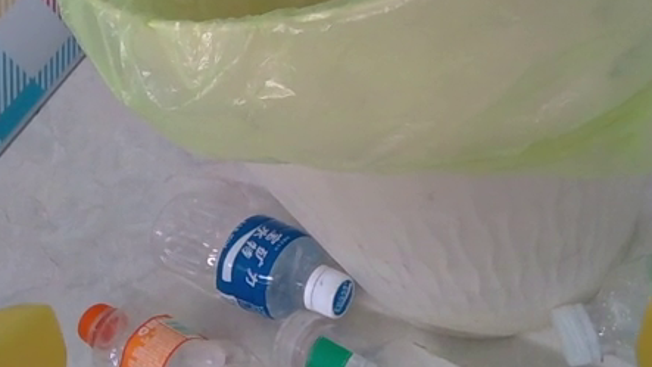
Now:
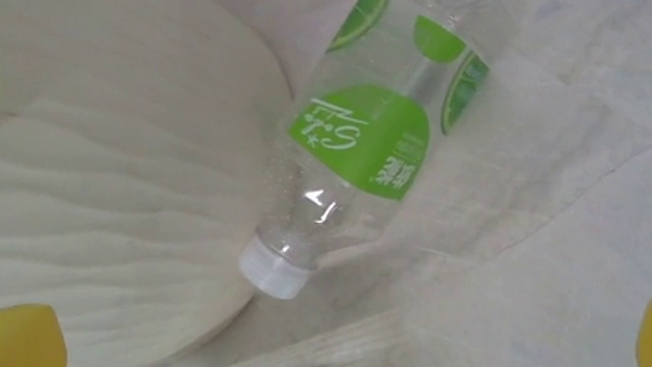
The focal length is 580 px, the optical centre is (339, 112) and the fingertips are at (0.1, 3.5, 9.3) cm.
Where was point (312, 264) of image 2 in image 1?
[601, 357]
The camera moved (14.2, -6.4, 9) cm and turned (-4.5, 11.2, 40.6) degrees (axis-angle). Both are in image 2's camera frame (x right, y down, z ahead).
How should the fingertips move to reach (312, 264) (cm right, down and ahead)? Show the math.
Match in image 1: (601, 357)
Lens distortion: small
Without the rotation = (601, 357) rotated by (4.5, -11.2, -40.6) degrees = (549, 122)
Shift in x = 549 - 312 = 237 px
Pixels from centre = 549 - 339 = 210 px
Depth = (focal length * move right - pixels from centre * move ahead) / shift = (580 * 14.2 - 210 * 9) / 237 = (8236 - 1890) / 237 = 6346 / 237 = 26.8 cm
Right of the camera = (x - centre x) * depth / focal length = (312 - 339) * 26.8 / 580 = -1.2 cm
Down from the camera = (y - centre y) * depth / focal length = (264 - 112) * 26.8 / 580 = 7.0 cm
Offset = (right, down, depth) - fingertips = (-1.2, 7.0, 26.8) - (0.1, 3.5, 9.3) = (-1.3, 3.5, 17.5) cm
Is that point where the fingertips would close? no
